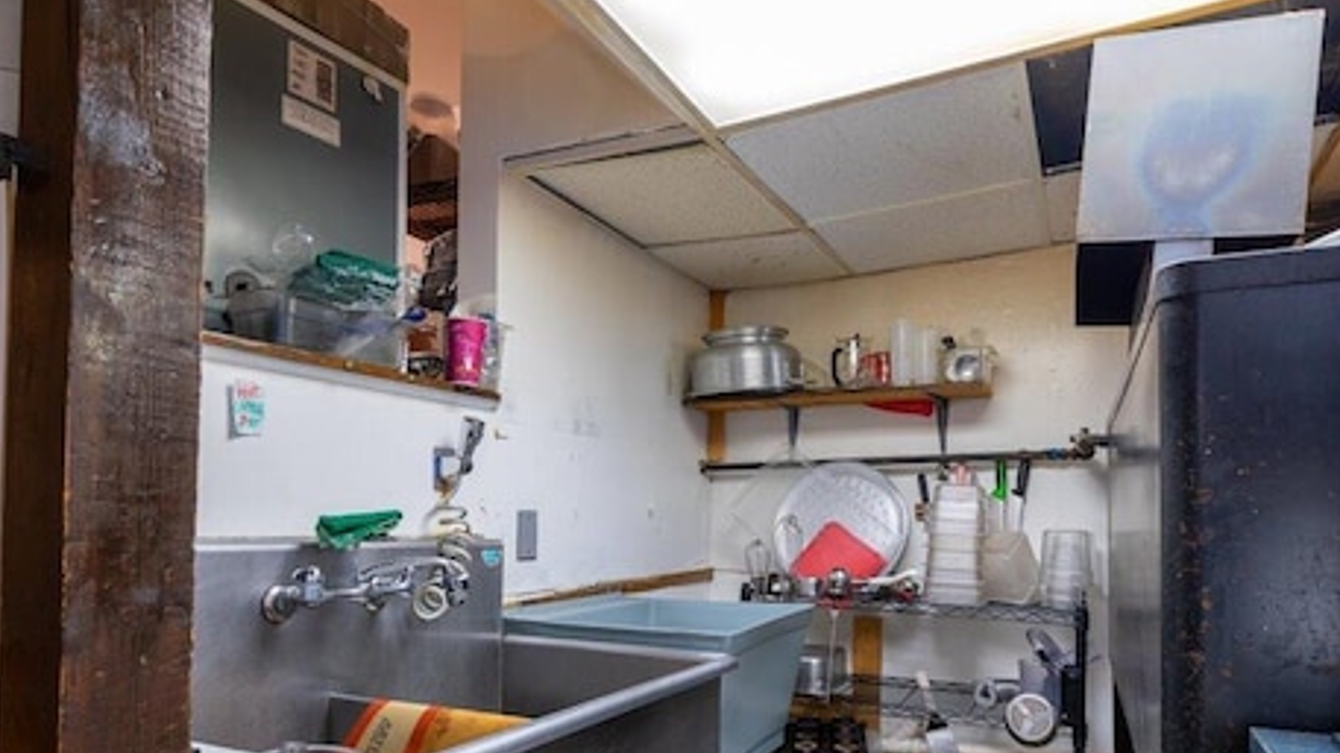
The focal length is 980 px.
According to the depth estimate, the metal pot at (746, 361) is 3.1m from the camera.
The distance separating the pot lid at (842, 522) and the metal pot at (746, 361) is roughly 0.6m.
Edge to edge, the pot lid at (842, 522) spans 0.4m.
